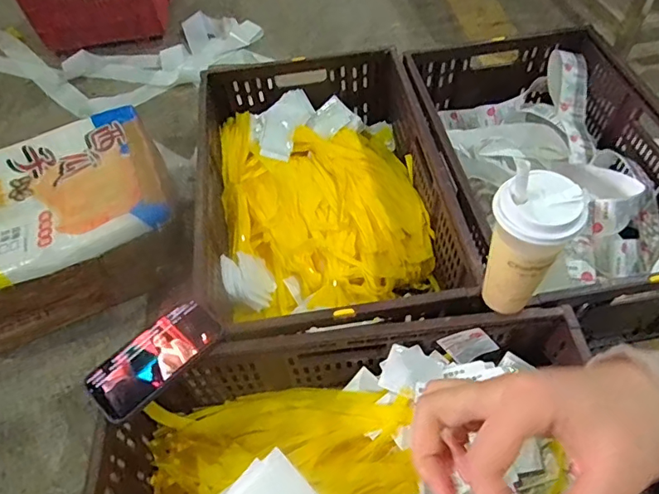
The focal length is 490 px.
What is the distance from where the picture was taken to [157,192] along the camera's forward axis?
847 mm

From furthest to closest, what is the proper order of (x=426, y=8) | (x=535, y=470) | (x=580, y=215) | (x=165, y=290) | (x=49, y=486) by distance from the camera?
(x=426, y=8) > (x=165, y=290) > (x=49, y=486) > (x=580, y=215) > (x=535, y=470)

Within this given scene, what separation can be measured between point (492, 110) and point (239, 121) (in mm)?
534

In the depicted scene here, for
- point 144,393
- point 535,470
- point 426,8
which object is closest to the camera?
point 535,470

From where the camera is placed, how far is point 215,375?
672 mm

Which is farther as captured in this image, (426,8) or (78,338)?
(426,8)

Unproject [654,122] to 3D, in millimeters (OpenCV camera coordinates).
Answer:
(565, -217, 853)

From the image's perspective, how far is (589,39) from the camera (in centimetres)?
99.8

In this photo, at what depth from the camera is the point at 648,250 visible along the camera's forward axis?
845 millimetres

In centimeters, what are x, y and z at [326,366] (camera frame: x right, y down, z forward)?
(-0.4, 16.6, 68.4)

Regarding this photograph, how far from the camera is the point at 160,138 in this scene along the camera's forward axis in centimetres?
123.3

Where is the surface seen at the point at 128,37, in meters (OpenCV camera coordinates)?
(-0.594, -0.620, 1.468)

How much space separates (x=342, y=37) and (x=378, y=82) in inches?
19.36

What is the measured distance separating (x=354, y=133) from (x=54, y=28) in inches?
38.08

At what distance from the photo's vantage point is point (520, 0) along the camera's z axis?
1.578 metres

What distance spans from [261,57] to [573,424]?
1.368 metres

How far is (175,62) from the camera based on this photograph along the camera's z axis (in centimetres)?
139.3

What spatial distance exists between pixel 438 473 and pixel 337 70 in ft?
3.022

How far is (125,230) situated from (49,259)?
0.391 ft

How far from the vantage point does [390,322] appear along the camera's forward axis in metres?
0.640

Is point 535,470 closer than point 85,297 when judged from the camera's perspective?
Yes

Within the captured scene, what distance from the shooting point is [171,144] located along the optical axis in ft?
4.013

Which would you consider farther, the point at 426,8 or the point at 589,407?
the point at 426,8
